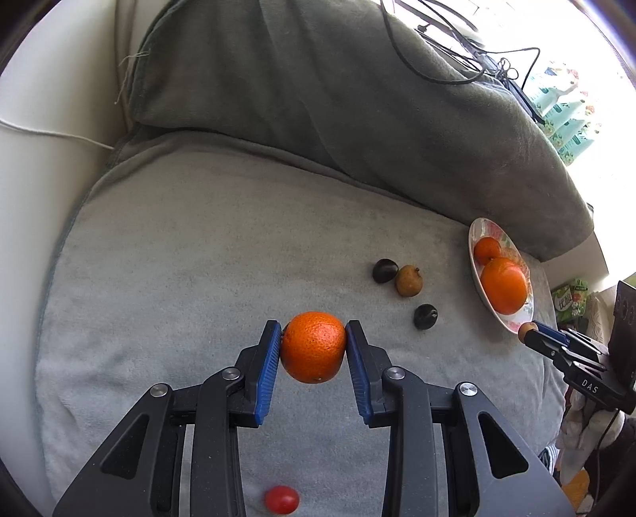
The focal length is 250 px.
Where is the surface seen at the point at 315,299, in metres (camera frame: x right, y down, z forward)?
(0.001, 0.030, 0.200)

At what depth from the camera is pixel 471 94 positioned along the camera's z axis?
0.444ft

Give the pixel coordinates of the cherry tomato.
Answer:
(281,499)

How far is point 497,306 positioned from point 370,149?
237 mm

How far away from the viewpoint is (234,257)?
19.4 cm

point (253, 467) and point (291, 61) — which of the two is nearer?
point (253, 467)

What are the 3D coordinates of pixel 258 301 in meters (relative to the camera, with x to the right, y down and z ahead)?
(-0.042, 0.030, 0.185)

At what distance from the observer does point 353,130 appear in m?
0.213

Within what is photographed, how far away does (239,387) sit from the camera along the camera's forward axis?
2.82 inches

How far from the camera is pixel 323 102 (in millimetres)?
187

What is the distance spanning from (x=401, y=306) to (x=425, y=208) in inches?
6.21

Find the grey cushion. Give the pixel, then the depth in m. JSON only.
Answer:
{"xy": [199, 247], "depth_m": 0.187}

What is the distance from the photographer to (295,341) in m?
0.102

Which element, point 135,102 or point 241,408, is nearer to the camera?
point 241,408

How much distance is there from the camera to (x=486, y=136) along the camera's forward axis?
0.177m

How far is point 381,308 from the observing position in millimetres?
215

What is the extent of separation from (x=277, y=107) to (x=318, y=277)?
0.166 m

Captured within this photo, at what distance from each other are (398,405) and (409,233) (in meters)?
0.238

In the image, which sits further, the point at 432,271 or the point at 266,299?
the point at 432,271
